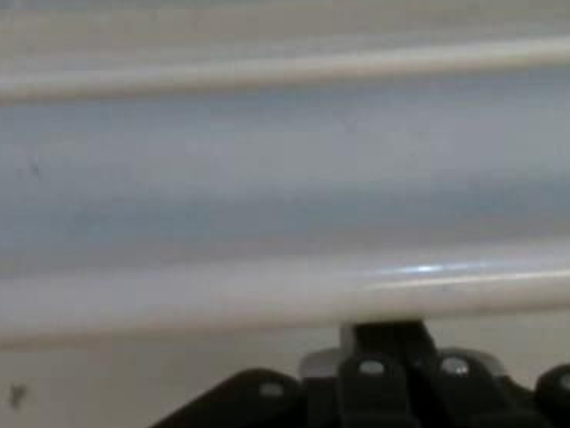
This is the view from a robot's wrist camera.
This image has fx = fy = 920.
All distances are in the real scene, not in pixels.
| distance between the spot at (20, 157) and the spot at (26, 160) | 0.3 cm |
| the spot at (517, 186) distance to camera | 33.3 cm |
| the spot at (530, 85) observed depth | 35.5 cm |
